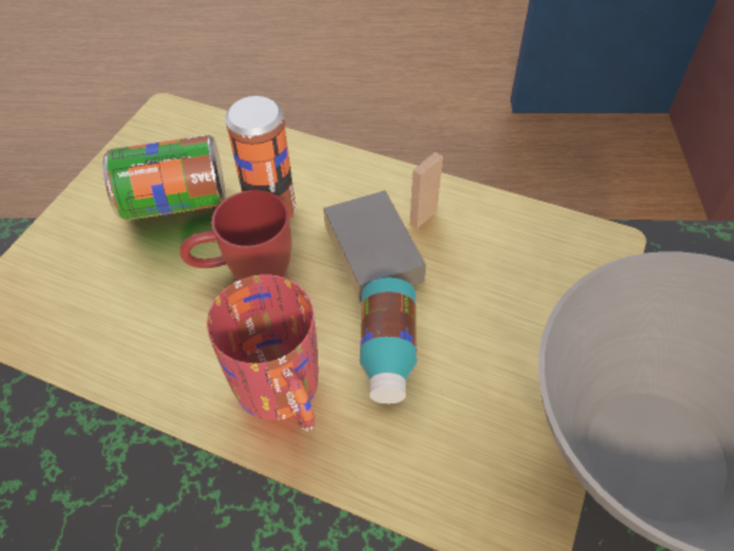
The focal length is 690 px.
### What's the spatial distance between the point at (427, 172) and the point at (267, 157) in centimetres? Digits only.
15.3

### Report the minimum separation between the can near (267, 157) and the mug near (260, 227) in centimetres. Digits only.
0.7

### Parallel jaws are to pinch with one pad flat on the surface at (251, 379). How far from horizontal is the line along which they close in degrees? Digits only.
1

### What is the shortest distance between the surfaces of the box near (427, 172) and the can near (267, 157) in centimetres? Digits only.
12.1

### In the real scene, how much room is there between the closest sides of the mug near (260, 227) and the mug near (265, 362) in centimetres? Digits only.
6.0

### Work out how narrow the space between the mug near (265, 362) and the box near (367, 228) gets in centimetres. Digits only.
7.2

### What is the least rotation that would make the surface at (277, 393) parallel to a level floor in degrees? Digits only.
88

